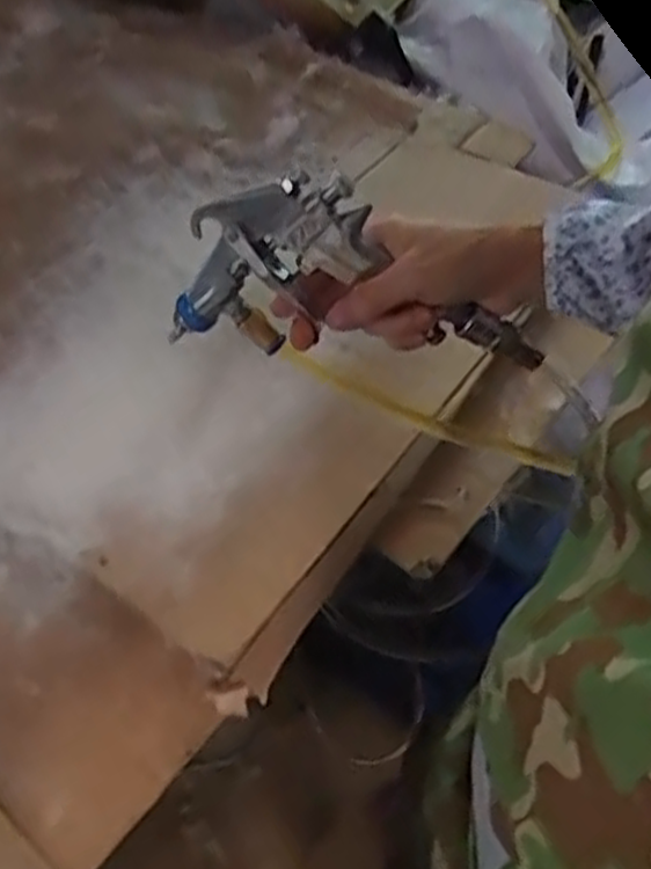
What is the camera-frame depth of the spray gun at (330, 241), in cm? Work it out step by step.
Edge pixels: (169, 335), (544, 356)
Actual size parallel to the image plane ≈ 21.7 cm
Size in pixels = √((544 − 169)² + (356 − 335)²) = 376 px
Focal length ≈ 890 px
Depth = focal length × actual size ÷ size in pixels = 890 × 21.7 ÷ 376 = 51.4 cm
